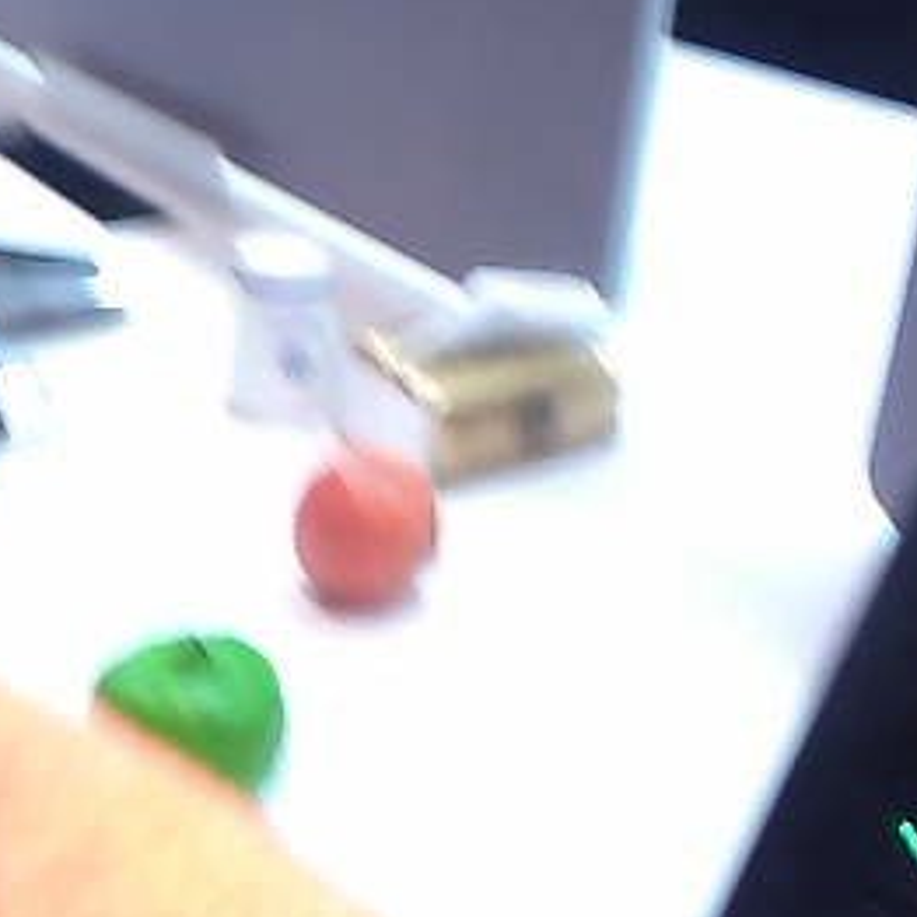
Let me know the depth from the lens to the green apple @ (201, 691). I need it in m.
Roughly 0.571 m.
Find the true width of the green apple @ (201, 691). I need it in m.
Roughly 0.062 m.
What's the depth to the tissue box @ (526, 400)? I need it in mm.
Roughly 851 mm.
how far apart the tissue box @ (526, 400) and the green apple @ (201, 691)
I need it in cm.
Roughly 34.2 cm.
